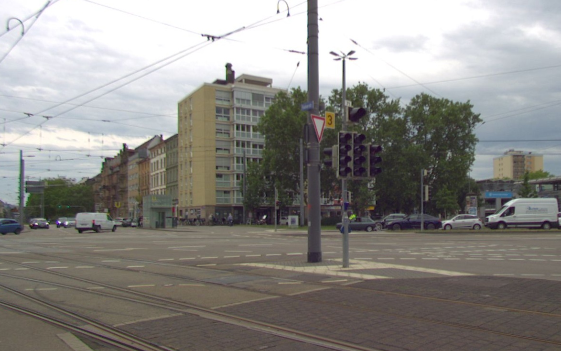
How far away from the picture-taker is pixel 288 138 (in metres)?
64.4

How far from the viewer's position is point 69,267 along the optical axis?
46.2 ft

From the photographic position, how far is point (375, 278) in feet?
32.6

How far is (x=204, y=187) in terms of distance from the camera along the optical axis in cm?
7990

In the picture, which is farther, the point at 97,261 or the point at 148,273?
the point at 97,261

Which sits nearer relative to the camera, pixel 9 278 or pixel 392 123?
pixel 9 278

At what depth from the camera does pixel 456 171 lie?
63432 millimetres

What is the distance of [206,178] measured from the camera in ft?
263

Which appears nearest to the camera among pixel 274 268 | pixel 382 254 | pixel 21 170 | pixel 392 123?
pixel 274 268

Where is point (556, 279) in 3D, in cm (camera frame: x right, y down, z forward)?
(551, 200, 882)

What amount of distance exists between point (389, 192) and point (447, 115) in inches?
624

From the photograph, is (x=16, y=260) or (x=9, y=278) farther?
(x=16, y=260)

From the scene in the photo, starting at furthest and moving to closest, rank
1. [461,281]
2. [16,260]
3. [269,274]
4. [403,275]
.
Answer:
[16,260] > [269,274] > [403,275] > [461,281]

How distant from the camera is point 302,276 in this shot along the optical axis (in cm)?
1075

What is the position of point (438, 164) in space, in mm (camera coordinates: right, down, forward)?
(21416, -1493, 62649)

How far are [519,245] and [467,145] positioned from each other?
50313mm

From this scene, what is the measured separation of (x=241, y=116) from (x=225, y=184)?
1130 cm

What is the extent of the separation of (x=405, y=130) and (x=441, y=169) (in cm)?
875

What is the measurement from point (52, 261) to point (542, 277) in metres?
14.8

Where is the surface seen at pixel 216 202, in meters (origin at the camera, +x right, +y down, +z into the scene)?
(-10.37, 4.42, 80.71)

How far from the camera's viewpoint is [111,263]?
15329mm

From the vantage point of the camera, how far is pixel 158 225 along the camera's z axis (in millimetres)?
65996

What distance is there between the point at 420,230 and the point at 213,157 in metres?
50.1
